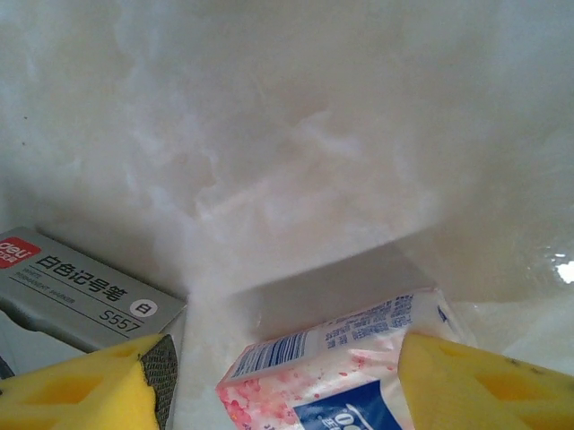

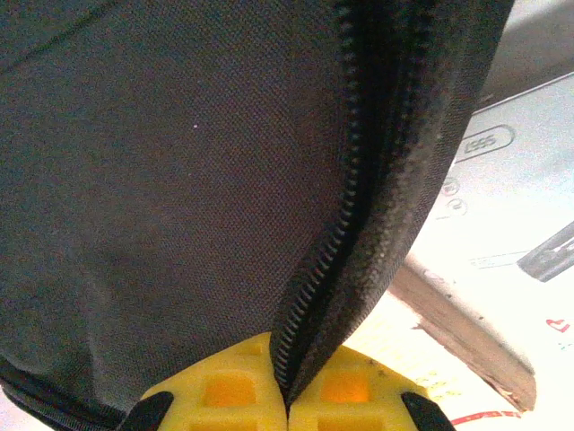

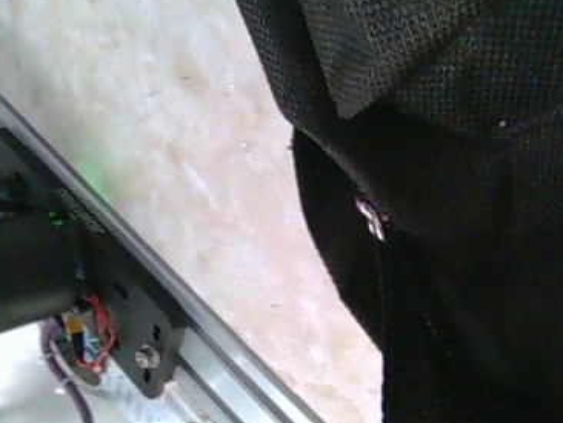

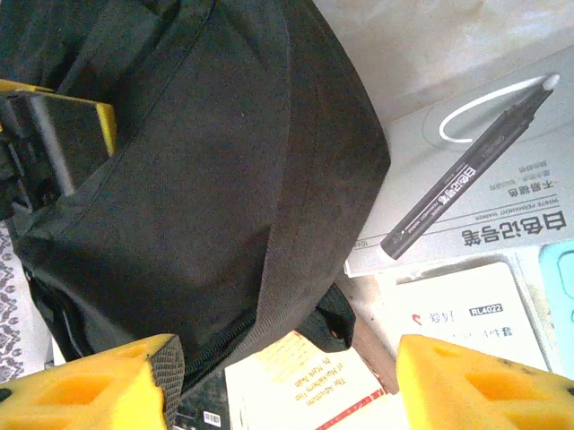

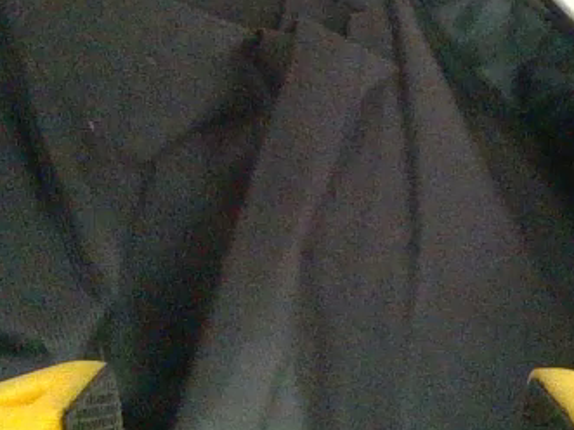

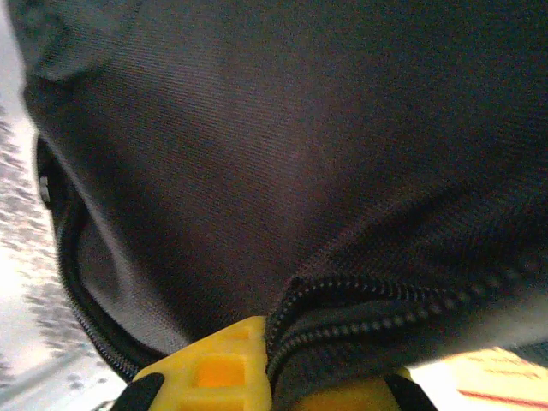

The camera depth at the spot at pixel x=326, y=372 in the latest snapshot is 6.2 centimeters.
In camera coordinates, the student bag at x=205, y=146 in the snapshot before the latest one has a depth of 19.8 centimeters.
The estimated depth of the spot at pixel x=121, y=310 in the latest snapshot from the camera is 17.3 centimeters.
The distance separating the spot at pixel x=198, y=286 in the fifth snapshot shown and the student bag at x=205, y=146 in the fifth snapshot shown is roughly 4.0 centimeters.
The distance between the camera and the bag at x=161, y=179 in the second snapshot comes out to 15.5 centimeters.
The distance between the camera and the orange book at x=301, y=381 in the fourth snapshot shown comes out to 27.5 centimeters.
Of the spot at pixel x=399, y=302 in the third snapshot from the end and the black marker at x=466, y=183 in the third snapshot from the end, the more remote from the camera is the spot at pixel x=399, y=302 in the third snapshot from the end.
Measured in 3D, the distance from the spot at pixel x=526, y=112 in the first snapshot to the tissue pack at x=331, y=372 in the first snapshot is 8.0 centimeters.
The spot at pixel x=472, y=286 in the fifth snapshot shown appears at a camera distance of 24.5 centimeters.
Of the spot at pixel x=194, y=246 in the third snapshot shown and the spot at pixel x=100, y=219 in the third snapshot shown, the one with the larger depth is the spot at pixel x=100, y=219 in the third snapshot shown.
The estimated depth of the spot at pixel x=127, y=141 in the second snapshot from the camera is 15.8 centimeters.
